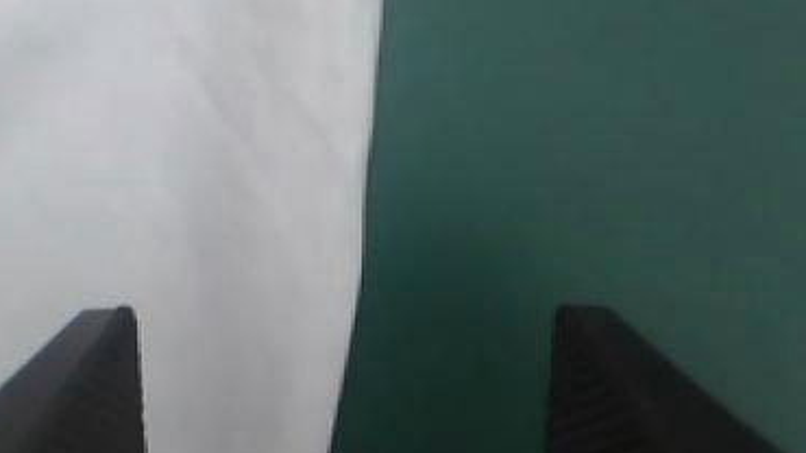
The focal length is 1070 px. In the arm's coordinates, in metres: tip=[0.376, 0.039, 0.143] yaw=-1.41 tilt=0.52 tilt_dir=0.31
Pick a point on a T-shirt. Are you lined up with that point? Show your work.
T-shirt: at (1, 22)
Where the gripper would land: (360, 345)
Offset right in the image ≈ -0.065 m
Offset up in the image ≈ 0.055 m
Image right, in the arm's axes = (cos(yaw), sin(yaw)) = (cos(-1.41), sin(-1.41)) = (0.160, -0.987)
Image up, in the arm's axes = (-sin(yaw), cos(yaw)) = (0.987, 0.160)
Move = offset right · image right + offset up · image up = -0.065 · (0.160, -0.987) + 0.055 · (0.987, 0.160) = (0.044, 0.073) m
Goal = tip + move = (0.376, 0.039) + (0.044, 0.073) = (0.420, 0.112) m
Distance to move = √(0.044² + 0.073²) = 0.085 m
Lined up (within 0.02 m)? 0.085 ≥ 0.02, so no
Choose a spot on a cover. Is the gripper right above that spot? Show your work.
Cover: at (66, 66)
Where the gripper would land: (360, 345)
Offset right in the image ≈ -0.053 m
Offset up in the image ≈ 0.047 m
Image right, in the arm's axes = (cos(yaw), sin(yaw)) = (cos(-1.41), sin(-1.41)) = (0.160, -0.987)
Image up, in the arm's axes = (-sin(yaw), cos(yaw)) = (0.987, 0.160)
Move = offset right · image right + offset up · image up = -0.053 · (0.160, -0.987) + 0.047 · (0.987, 0.160) = (0.038, 0.060) m
Goal = tip + move = (0.376, 0.039) + (0.038, 0.060) = (0.414, 0.099) m
Distance to move = √(0.038² + 0.060²) = 0.071 m
Lined up (within 0.02 m)? 0.071 ≥ 0.02, so no
